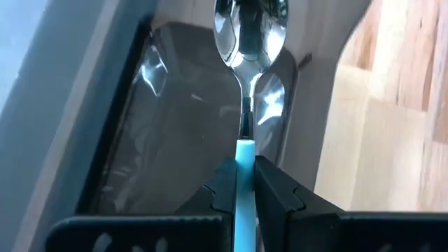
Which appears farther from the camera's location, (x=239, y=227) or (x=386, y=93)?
(x=386, y=93)

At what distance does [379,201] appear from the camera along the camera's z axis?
0.527 ft

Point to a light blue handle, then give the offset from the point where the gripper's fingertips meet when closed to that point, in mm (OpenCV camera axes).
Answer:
(244, 151), offset (-2, -9, -12)

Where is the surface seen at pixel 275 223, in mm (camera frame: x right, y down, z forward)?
(15, 29, 68)

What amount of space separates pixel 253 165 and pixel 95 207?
0.125m

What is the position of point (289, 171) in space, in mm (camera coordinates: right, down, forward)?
(46, 32, 164)

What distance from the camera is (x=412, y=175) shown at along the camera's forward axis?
0.535 feet

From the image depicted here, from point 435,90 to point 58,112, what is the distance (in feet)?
0.909

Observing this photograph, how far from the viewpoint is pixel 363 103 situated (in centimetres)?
17.1

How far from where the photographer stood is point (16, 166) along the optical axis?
151 millimetres

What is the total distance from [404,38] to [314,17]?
7.3cm

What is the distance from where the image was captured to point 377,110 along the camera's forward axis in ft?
0.559

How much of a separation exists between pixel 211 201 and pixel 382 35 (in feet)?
0.648

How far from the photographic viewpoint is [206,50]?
0.169 meters

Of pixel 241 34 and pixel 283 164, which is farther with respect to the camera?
pixel 283 164

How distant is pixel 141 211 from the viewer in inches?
6.19

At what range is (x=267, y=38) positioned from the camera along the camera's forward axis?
0.326 feet

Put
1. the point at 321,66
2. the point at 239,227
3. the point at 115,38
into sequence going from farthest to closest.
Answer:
1. the point at 321,66
2. the point at 115,38
3. the point at 239,227
